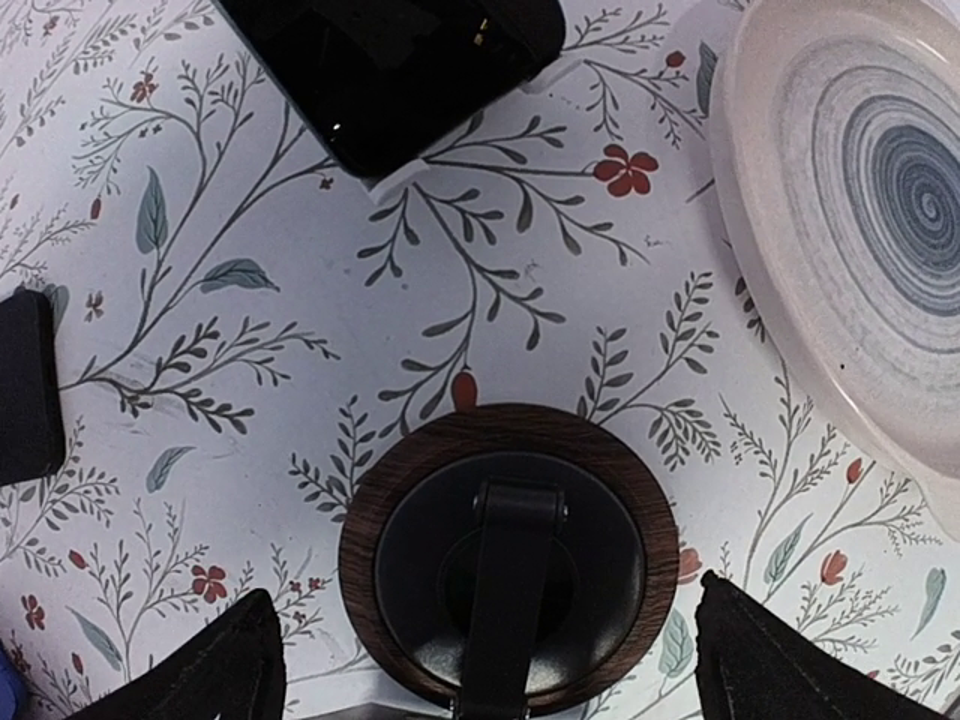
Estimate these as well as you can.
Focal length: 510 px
Query: In the left-right direction, how far is the dark phone near x=384, y=75 from the fingers (centimeters)? No need to be exact. Tell me briefly.
Result: 2 centimetres to the left.
Query: Vertically, in the tool's frame, how far is it from the tool tip's line to the dark phone near x=384, y=75 (centimeters)? No need to be exact. Answer in a sentence.
Result: Jog 10 centimetres up.
Query: Still short of the dark phone near x=384, y=75 after the jaws advance 10 centimetres straight ahead?
Result: Nope.
